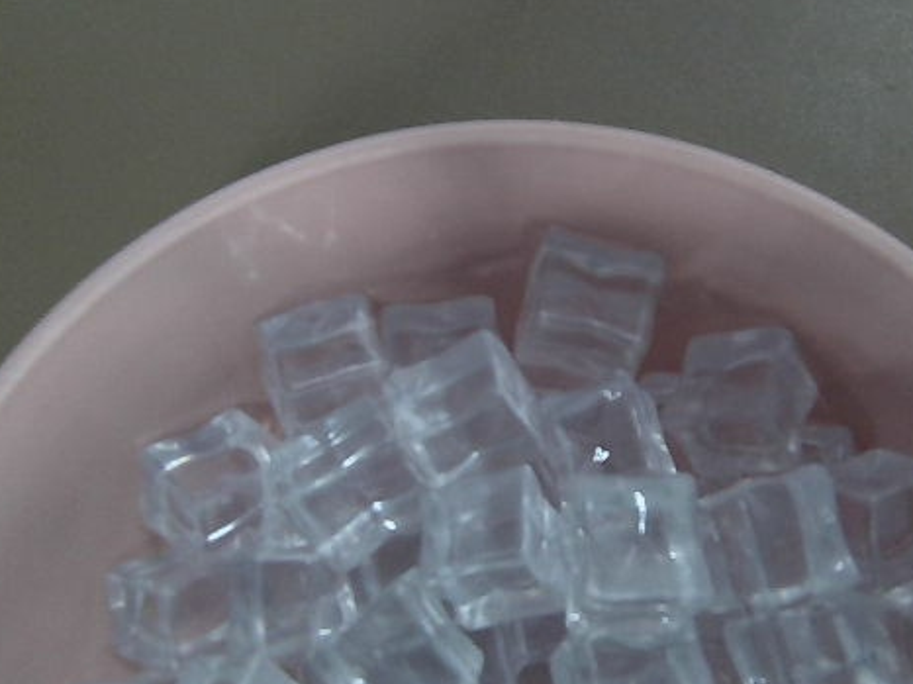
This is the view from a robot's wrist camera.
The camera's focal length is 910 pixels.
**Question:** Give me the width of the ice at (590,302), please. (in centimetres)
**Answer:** around 2.6 centimetres

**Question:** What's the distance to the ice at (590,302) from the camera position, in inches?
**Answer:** around 6.9 inches

